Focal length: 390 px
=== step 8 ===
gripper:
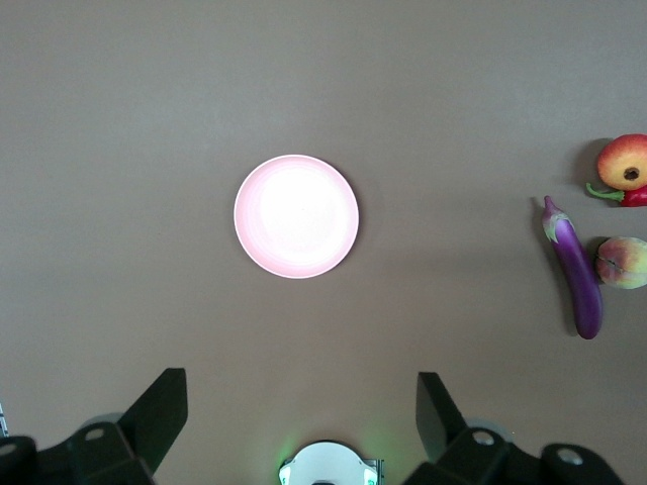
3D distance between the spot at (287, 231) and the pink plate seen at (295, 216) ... 3 centimeters
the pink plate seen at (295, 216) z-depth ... 64 centimeters
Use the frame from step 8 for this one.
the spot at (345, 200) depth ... 62 centimeters
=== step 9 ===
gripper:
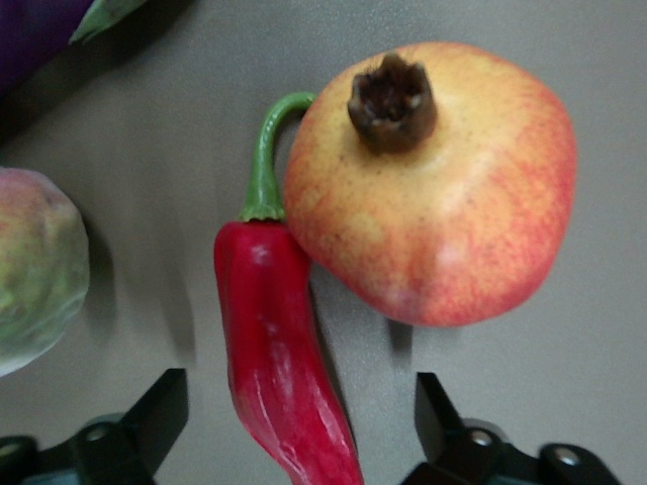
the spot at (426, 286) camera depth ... 9 centimeters
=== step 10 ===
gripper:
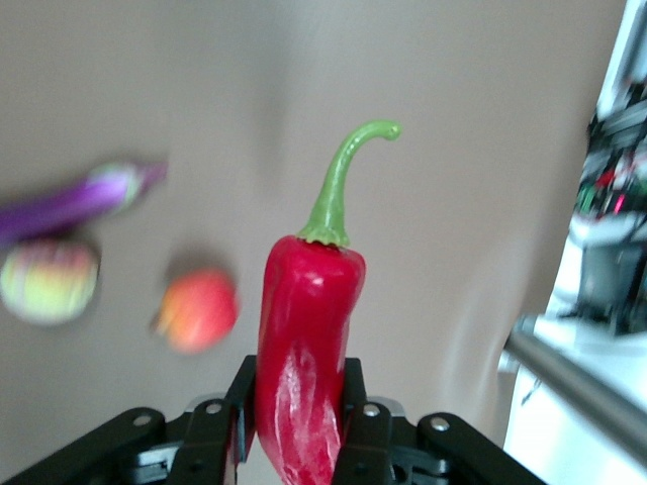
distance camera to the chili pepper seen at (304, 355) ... 12 centimeters
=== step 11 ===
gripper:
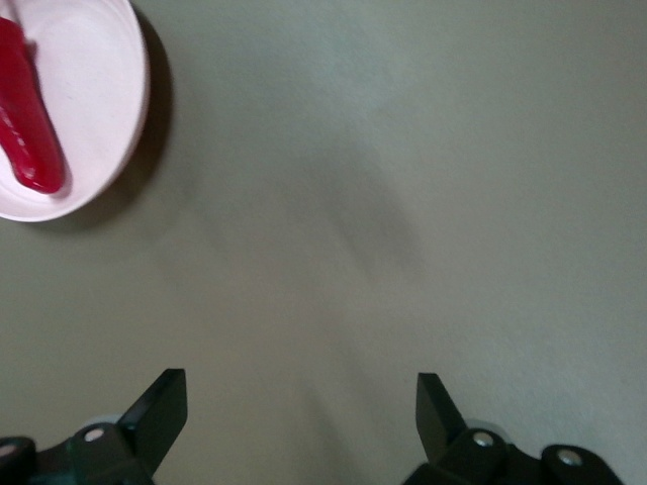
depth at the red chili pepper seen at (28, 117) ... 28 centimeters
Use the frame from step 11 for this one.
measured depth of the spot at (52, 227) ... 31 centimeters
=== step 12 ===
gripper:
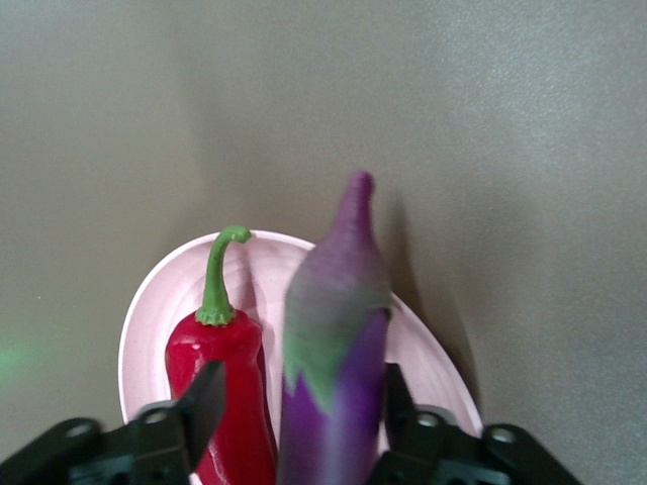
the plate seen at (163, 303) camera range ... 21 centimeters
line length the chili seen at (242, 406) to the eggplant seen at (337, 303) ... 10 centimeters
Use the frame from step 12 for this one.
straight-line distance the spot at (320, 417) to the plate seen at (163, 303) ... 13 centimeters
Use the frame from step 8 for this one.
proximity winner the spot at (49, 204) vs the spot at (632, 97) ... the spot at (632, 97)
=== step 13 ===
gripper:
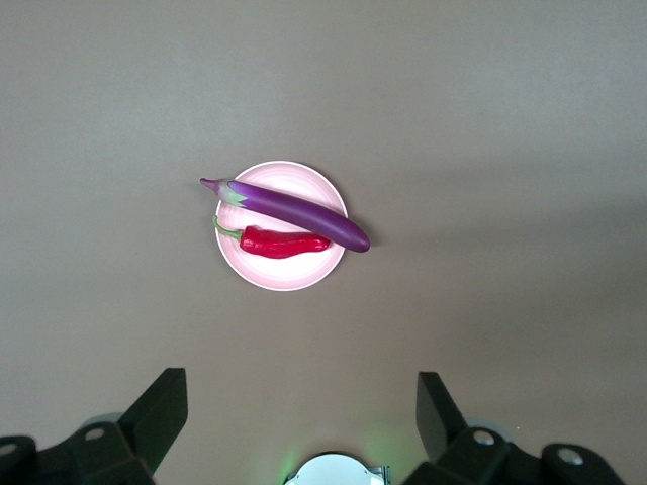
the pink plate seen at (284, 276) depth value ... 62 centimeters
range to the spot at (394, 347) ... 66 centimeters
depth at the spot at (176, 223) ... 61 centimeters
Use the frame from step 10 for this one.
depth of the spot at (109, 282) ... 43 centimeters
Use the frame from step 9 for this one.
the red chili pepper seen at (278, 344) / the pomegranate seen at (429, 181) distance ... 7 centimeters
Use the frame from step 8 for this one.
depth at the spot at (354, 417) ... 73 centimeters
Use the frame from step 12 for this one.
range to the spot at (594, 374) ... 14 centimeters
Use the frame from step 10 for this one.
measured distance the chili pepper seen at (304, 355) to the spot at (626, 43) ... 55 centimeters
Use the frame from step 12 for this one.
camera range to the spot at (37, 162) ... 27 centimeters
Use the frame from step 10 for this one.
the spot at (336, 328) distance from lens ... 13 centimeters
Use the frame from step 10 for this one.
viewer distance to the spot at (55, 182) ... 40 centimeters
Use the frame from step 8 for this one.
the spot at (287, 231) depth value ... 65 centimeters
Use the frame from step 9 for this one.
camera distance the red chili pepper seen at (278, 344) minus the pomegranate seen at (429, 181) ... 4 centimeters
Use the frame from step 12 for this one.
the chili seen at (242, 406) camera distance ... 18 centimeters
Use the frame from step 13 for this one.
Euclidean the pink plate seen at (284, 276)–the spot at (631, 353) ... 60 centimeters
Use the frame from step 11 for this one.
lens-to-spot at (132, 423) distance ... 11 centimeters
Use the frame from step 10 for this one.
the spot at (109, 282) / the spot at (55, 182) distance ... 12 centimeters
